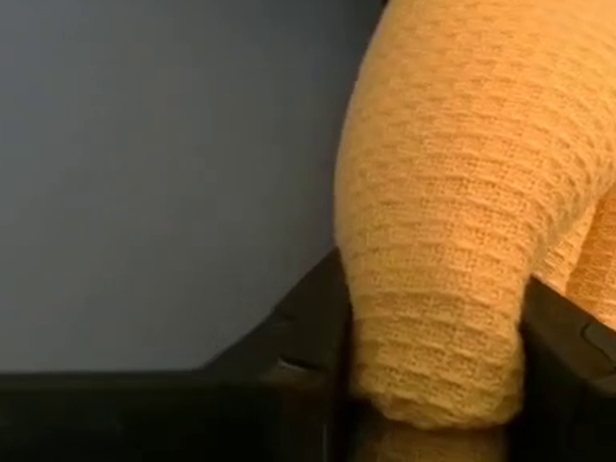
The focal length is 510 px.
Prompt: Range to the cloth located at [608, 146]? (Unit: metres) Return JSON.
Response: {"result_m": 0.091}

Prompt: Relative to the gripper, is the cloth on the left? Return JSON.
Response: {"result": false}

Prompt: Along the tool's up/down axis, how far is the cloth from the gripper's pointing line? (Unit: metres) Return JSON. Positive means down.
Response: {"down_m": -0.029}

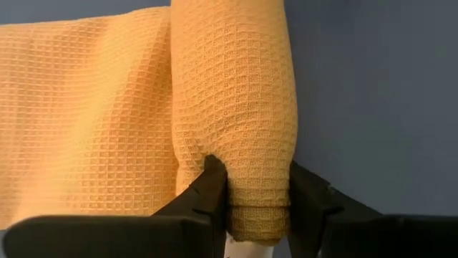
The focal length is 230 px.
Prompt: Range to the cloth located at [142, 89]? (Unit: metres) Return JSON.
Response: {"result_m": 0.118}

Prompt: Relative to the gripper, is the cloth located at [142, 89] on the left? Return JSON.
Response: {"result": true}

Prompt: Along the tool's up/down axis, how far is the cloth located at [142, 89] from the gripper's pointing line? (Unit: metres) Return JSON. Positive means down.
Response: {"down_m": -0.035}

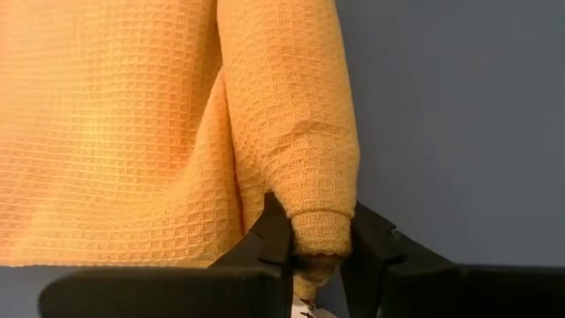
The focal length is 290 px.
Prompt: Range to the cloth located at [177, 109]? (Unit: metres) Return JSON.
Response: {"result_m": 0.110}

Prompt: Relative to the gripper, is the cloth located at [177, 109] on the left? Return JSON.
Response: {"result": true}

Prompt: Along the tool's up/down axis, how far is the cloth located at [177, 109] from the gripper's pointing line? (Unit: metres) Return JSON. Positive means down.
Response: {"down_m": -0.037}

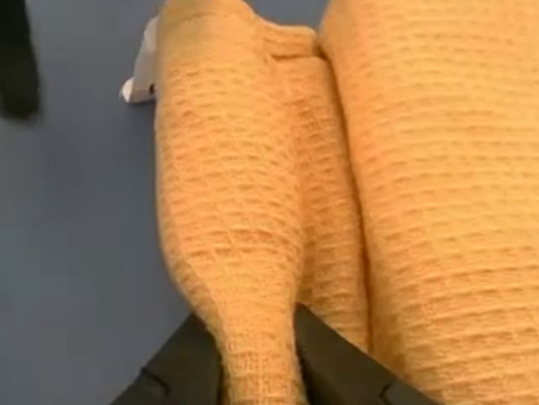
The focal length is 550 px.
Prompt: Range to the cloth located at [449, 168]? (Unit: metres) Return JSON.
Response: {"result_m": 0.114}

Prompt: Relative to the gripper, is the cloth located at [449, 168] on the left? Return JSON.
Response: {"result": false}

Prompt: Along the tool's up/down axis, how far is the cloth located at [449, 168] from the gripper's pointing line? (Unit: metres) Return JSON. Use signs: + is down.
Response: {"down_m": -0.028}

